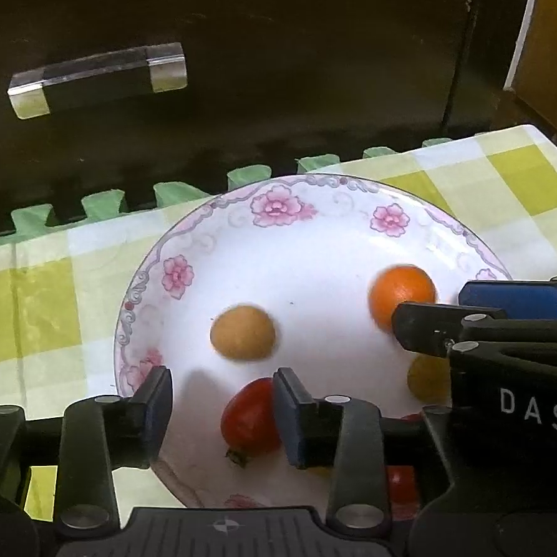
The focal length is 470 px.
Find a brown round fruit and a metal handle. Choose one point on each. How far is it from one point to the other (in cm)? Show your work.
Brown round fruit: at (242, 333), depth ~ 20.2 cm
Metal handle: at (95, 80), depth ~ 21.1 cm
Gap in the image plane ~ 14.1 cm
Depth gap = 21.1 - 20.2 = 0.9 cm
Distance = sqrt(gap in the image plane**2 + depth gap**2) = sqrt(14.1**2 + 0.9**2) = 14.1 cm
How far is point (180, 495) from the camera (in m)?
0.15
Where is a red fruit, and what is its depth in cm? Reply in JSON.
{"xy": [251, 423], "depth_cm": 16.8}
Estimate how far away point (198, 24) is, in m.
0.22
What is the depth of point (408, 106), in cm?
28.3
